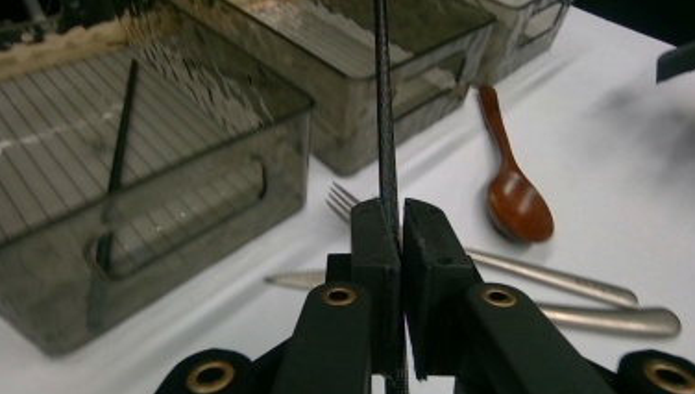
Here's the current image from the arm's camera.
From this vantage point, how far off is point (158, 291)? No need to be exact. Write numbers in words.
twenty centimetres
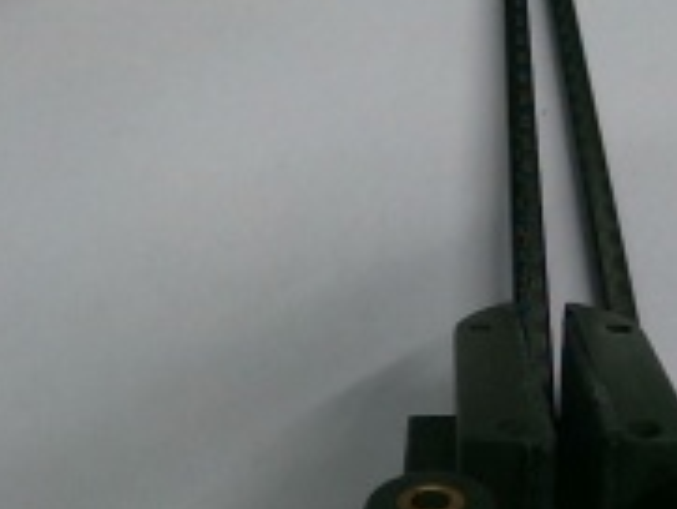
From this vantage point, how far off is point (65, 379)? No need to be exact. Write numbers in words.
thirteen centimetres
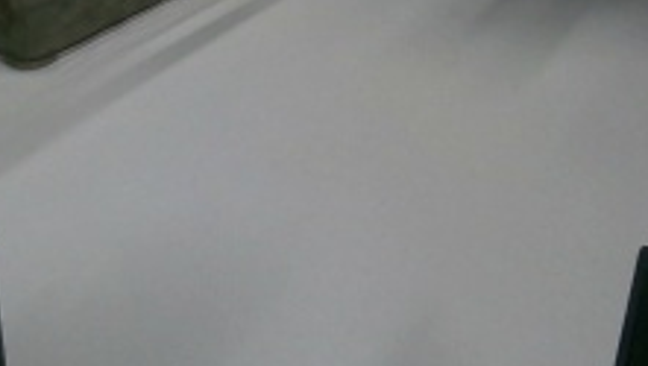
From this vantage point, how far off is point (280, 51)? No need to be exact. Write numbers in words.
twenty-six centimetres
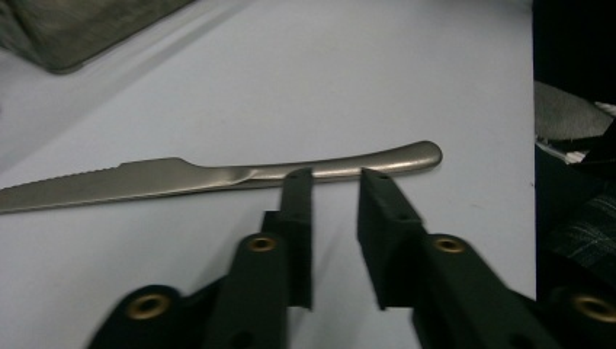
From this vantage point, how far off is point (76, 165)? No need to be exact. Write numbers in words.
fourteen centimetres
